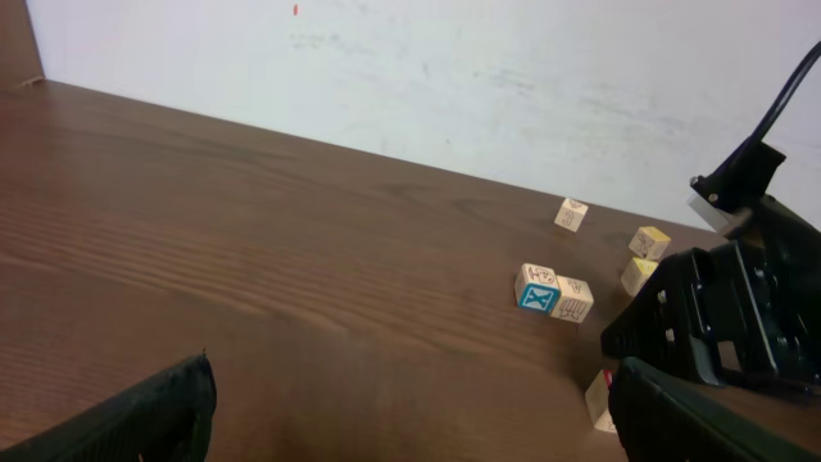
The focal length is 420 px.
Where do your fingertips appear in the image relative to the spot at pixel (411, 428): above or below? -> Above
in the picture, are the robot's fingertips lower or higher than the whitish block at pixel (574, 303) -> Lower
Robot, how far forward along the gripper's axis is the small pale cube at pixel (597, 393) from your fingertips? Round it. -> 6 in
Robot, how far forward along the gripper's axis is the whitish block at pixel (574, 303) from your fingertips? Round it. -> 9 in
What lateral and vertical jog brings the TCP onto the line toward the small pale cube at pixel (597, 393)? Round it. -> 5 in to the right; 7 in down
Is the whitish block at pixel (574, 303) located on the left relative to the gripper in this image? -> No
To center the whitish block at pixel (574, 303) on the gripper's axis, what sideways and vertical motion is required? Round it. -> 6 in to the right; 6 in down
